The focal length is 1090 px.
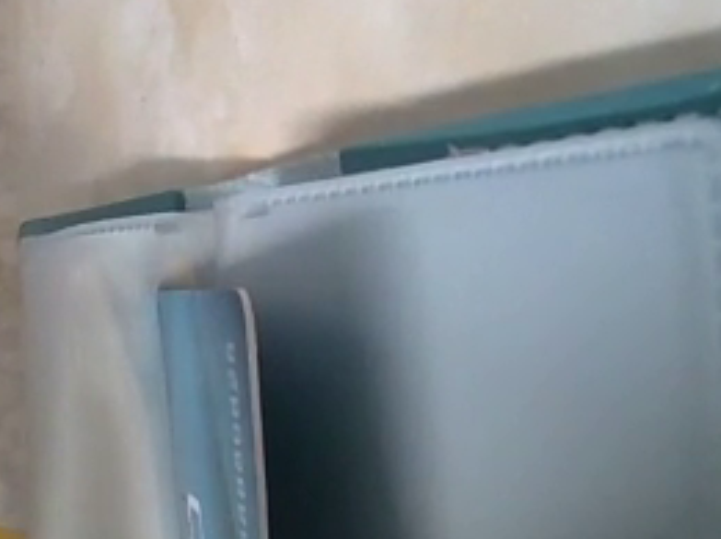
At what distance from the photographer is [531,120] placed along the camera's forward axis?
85mm

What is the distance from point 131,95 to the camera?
155mm

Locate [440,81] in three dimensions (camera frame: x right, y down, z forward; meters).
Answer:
(0.007, -0.016, 0.096)

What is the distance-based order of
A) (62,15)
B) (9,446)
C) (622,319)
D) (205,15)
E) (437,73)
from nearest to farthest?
(622,319) < (437,73) < (205,15) < (62,15) < (9,446)

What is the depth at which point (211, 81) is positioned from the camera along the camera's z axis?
0.133 m

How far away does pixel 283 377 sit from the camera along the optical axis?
112 mm

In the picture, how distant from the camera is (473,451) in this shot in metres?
0.086

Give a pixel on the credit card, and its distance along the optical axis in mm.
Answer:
(216, 529), 110 mm

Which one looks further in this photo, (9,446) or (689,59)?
(9,446)

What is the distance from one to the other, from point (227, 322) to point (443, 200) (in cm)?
2.6

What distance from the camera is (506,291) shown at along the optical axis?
0.270ft

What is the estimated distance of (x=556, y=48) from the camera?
0.084 meters

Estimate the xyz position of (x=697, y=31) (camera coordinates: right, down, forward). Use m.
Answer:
(0.021, -0.015, 0.074)

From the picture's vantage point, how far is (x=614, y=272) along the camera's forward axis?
7.3cm

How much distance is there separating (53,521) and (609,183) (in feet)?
0.355

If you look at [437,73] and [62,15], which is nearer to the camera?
[437,73]
